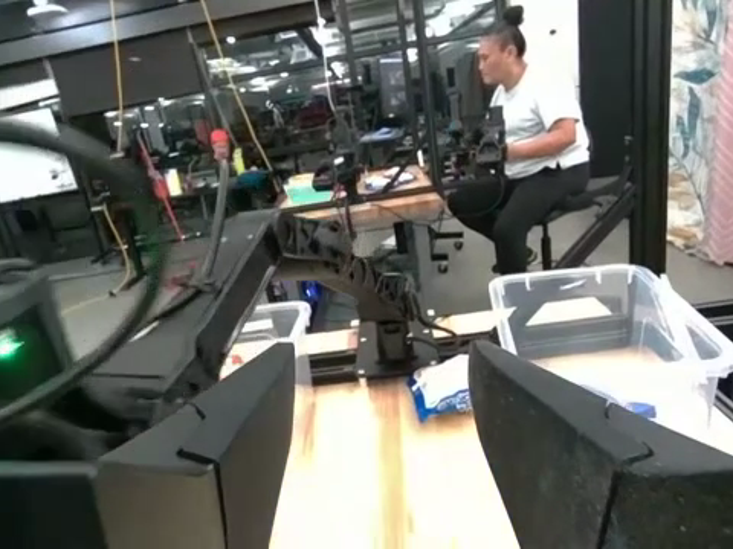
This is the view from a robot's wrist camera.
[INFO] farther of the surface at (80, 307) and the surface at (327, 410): The surface at (80, 307)
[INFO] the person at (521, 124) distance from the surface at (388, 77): 140 centimeters
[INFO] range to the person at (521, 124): 211 centimeters
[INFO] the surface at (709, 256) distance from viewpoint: 286 centimeters
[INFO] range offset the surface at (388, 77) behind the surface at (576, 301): 257 centimeters
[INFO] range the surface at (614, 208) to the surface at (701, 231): 305 centimeters
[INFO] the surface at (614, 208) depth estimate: 68 centimeters
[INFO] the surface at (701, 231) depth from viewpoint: 318 centimeters
